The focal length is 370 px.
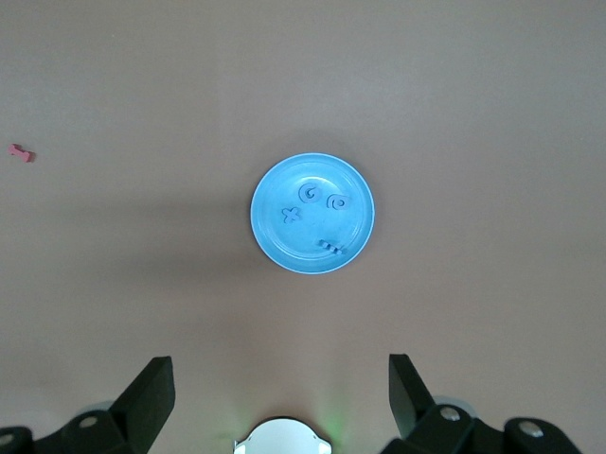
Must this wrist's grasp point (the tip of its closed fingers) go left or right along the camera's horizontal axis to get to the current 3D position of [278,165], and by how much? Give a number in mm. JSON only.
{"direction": "left", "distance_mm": 30}

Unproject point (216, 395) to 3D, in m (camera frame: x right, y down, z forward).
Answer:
(-0.167, 0.315, 0.685)

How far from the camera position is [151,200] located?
1.956 ft

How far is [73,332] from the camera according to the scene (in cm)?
64.8

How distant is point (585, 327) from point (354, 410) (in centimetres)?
45.6

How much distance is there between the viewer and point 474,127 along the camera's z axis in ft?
1.908

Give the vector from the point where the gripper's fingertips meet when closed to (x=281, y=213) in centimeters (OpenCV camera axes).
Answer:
(-2.8, -8.5, 43.8)

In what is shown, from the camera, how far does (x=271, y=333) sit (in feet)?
2.157

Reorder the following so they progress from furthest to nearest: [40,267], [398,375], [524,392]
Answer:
[524,392]
[40,267]
[398,375]

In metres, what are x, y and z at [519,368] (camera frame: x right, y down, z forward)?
(0.406, 0.266, 0.688)

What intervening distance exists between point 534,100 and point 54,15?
73.7cm

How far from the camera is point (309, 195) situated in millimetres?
595

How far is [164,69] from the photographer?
21.66 inches

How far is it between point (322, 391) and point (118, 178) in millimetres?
521

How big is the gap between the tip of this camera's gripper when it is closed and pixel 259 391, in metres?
0.581

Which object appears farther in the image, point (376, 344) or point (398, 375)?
point (376, 344)

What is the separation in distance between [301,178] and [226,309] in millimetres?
266

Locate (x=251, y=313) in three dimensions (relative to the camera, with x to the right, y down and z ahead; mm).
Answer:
(-95, 150, 647)

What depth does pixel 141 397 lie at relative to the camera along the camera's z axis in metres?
0.119

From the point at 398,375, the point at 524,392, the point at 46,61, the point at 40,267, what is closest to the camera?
the point at 398,375

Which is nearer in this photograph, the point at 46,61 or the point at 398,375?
the point at 398,375

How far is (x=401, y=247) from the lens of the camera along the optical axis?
2.054ft

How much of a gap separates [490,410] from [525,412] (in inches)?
2.87

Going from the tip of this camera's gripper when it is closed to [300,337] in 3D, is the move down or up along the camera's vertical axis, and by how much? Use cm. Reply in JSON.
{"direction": "down", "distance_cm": 13.7}

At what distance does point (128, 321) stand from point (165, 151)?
1.009ft

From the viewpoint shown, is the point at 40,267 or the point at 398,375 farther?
the point at 40,267

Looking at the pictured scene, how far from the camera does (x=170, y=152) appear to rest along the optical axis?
0.579m
